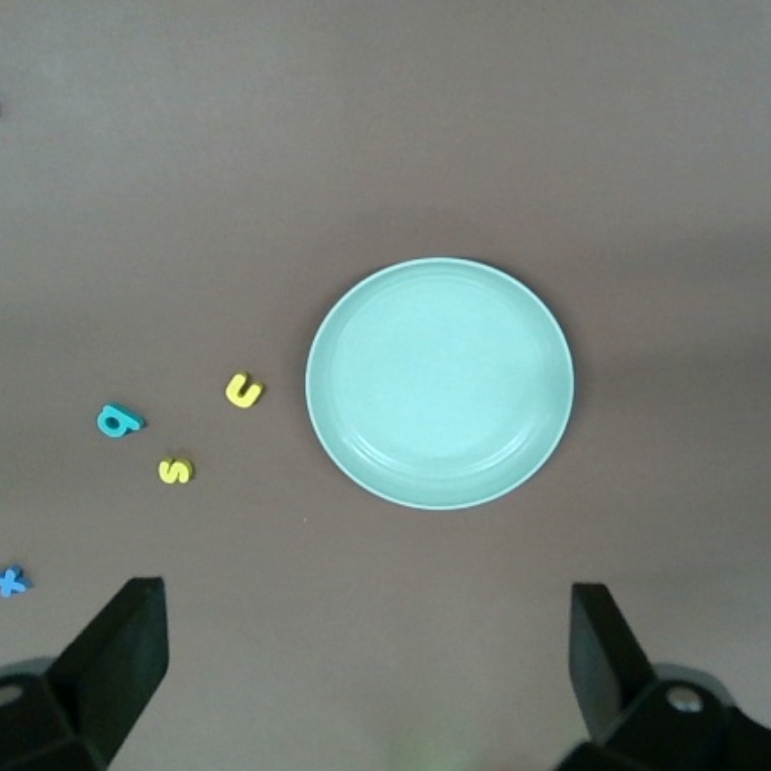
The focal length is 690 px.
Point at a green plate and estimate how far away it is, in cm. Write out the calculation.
Position in the image: (439, 382)
Endpoints: (304, 384), (574, 384)
Apparent span = 574 - 304 = 270 px
Actual span ≈ 19.9 cm
Depth = focal length · actual span / apparent span = 690 · 19.9 / 270 = 50.9 cm
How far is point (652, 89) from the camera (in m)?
0.465
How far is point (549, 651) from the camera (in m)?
0.602
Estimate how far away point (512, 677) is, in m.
0.612
